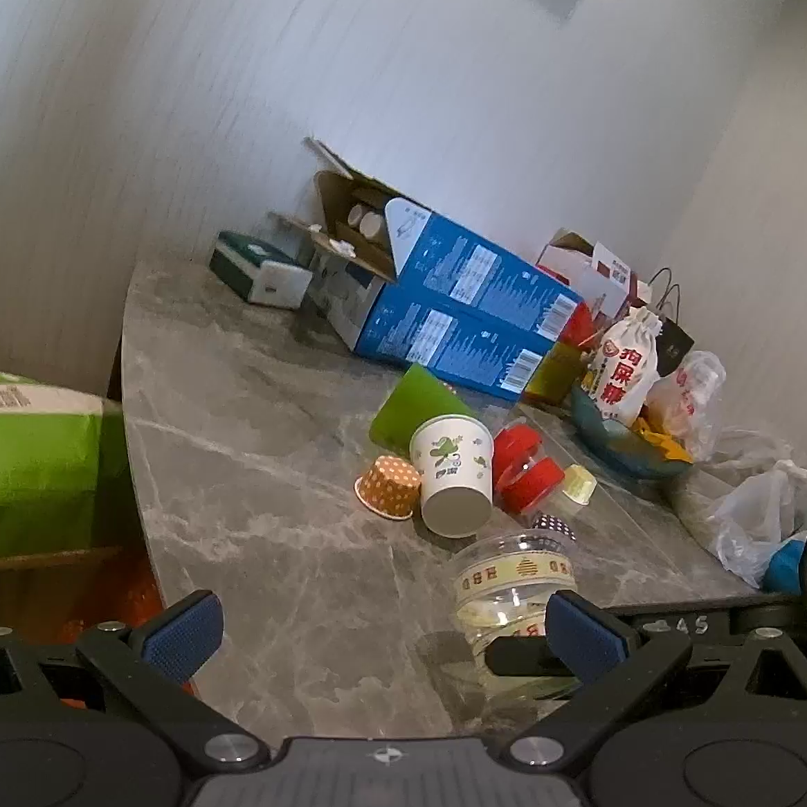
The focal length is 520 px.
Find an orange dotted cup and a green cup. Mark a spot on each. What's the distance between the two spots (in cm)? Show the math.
Orange dotted cup: pixel (388, 487), depth ≈ 36.2 cm
Green cup: pixel (419, 396), depth ≈ 43.9 cm
Gap across the image ≈ 8.1 cm
Depth gap = 43.9 − 36.2 = 7.7 cm
Total distance = √(gap across the image² + depth gap²) = √(8.1² + 7.7²) = 11.2 cm
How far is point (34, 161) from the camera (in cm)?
47.4
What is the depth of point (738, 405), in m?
0.935
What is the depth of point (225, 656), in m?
0.219
